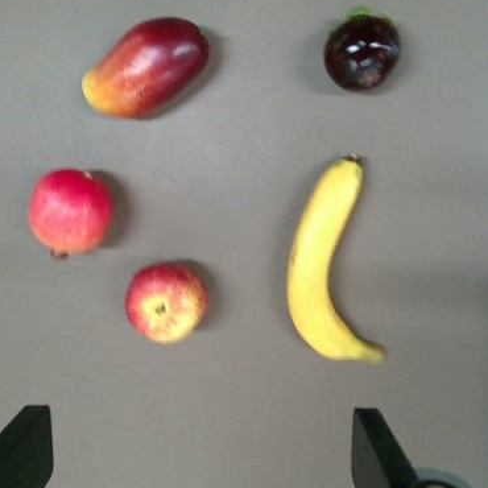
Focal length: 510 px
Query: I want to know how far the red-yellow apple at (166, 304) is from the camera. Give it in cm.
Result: Roughly 45.8 cm from the viewpoint.
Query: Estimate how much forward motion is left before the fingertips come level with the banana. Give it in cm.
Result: 29.4 cm.
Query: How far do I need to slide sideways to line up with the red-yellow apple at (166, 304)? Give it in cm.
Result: For the red-yellow apple at (166, 304): 5.0 cm to the left.
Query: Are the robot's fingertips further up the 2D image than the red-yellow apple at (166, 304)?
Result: No.
